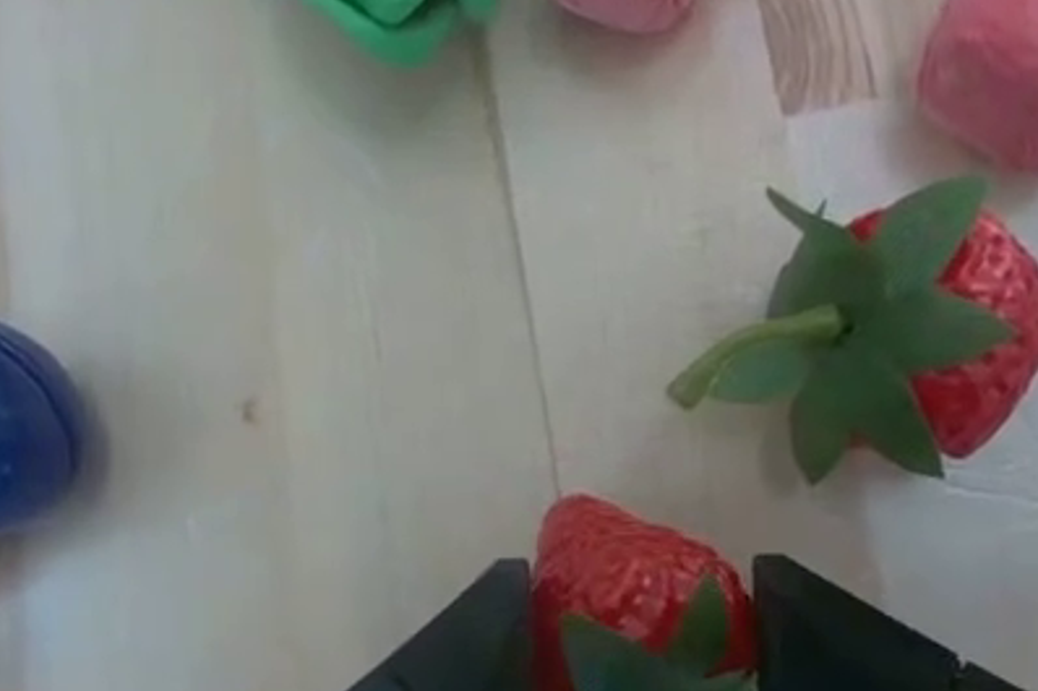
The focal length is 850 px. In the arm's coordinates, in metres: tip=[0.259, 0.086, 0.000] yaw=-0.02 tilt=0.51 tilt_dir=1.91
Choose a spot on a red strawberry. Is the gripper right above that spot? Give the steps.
Red strawberry: at (624, 569)
Where the gripper would land: (643, 587)
Error right in the image ~ -0.001 m
Error up in the image ~ 0.003 m
Image right, in the arm's axes = (cos(yaw), sin(yaw)) = (cos(-0.02), sin(-0.02)) = (1.000, -0.020)
Image up, in the arm's axes = (-sin(yaw), cos(yaw)) = (0.020, 1.000)
Move = error right * image right + error up * image up = -0.001 * (1.000, -0.020) + 0.003 * (0.020, 1.000) = (-0.001, 0.003) m
Goal = tip + move = (0.259, 0.086) + (-0.001, 0.003) = (0.258, 0.089) m
Distance to move = sqrt((-0.001)**2 + 0.003**2) = 0.003 m
Lined up (within 0.02 m)? 0.003 < 0.02, so yes
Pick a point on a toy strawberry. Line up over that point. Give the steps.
Toy strawberry: at (908, 335)
Where the gripper would land: (643, 587)
Error right in the image ~ 0.031 m
Error up in the image ~ 0.030 m
Image right, in the arm's axes = (cos(yaw), sin(yaw)) = (cos(-0.02), sin(-0.02)) = (1.000, -0.020)
Image up, in the arm's axes = (-sin(yaw), cos(yaw)) = (0.020, 1.000)
Move = error right * image right + error up * image up = 0.031 * (1.000, -0.020) + 0.030 * (0.020, 1.000) = (0.032, 0.029) m
Goal = tip + move = (0.259, 0.086) + (0.032, 0.029) = (0.291, 0.115) m
Distance to move = sqrt(0.032**2 + 0.029**2) = 0.043 m
Lined up before the move (within 0.02 m)? 0.043 >= 0.02, so no
